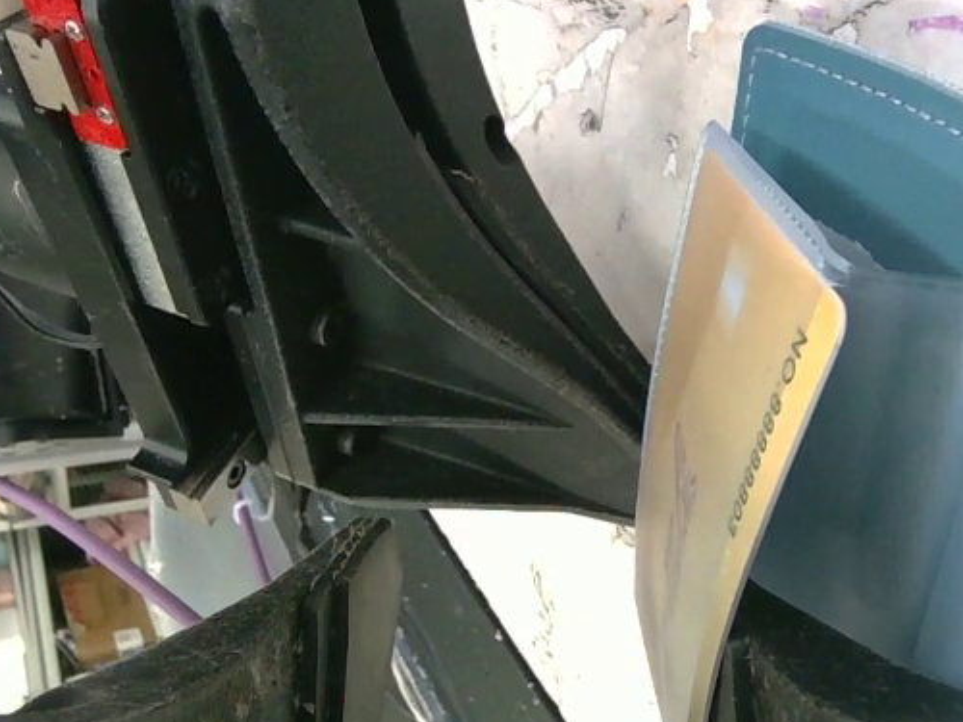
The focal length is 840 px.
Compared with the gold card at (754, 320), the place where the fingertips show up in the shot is lower.
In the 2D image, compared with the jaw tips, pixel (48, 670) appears lower.
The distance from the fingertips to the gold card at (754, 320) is 0.07 m.
